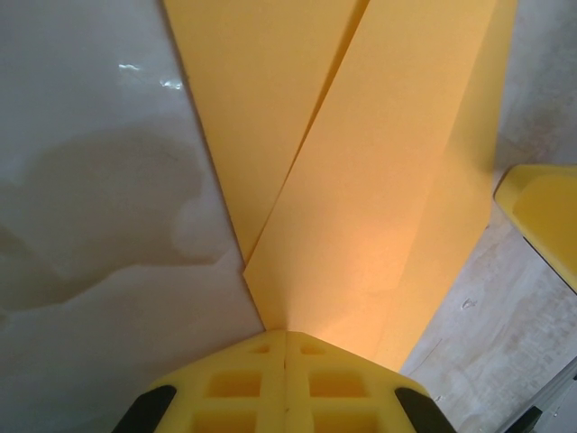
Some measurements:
Q: Going by depth from the camera, is the paper plane @ [361, 181] the nearer one relative to the spot at pixel [404, 319]?
A: Yes.
Q: Which one's nearer, the spot at pixel [400, 200] or the spot at pixel [58, 173]?
A: The spot at pixel [58, 173].
Q: Please report the distance between the lens and the spot at pixel [73, 39]. Report lengths in centimetres.
A: 4.5 centimetres.
Q: I'm trying to tell which is farther from the camera, the spot at pixel [553, 44] or the spot at pixel [439, 336].
A: The spot at pixel [439, 336].
Q: Give me the range from the camera to the spot at pixel [409, 369]. Report lengths in centimetres.
A: 15.6 centimetres.
Q: Measure the spot at pixel [58, 173] to the paper plane @ [361, 181], straight line. Report lengths in centimetres.
A: 6.3 centimetres.
Q: dist the spot at pixel [553, 44] to the spot at pixel [400, 200] (centimetres)?
A: 7.4 centimetres.
